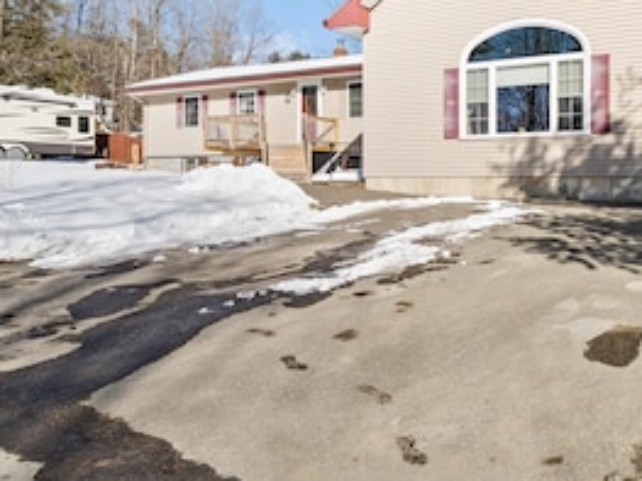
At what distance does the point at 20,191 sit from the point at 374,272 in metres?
7.70

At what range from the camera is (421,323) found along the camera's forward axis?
181 inches

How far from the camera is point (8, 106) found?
2389 centimetres

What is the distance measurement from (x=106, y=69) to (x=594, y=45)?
33351 millimetres

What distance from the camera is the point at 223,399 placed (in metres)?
3.87

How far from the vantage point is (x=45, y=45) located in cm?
3385

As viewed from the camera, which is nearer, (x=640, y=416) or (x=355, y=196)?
(x=640, y=416)

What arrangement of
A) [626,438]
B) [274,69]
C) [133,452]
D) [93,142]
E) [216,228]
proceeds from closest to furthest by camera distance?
[626,438] < [133,452] < [216,228] < [274,69] < [93,142]

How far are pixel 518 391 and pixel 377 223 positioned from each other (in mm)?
5724

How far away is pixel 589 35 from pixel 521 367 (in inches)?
327

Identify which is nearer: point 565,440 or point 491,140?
point 565,440

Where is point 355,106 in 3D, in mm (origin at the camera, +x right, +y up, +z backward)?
(1083, 3862, -18190)

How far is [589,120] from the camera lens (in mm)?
9990

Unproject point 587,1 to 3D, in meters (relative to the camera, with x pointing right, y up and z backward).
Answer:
(4.56, 4.16, -9.93)

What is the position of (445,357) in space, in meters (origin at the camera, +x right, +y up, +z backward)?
(0.80, -0.74, -3.96)

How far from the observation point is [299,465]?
3.08m

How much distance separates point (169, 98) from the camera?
75.4 feet

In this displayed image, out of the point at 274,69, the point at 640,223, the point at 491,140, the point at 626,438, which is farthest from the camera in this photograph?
the point at 274,69

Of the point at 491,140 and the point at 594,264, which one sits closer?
the point at 594,264

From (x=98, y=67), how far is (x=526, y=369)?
38485mm

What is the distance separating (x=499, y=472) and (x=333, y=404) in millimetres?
1122

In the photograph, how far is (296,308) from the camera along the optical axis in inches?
207

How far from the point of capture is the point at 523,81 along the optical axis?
10.8m
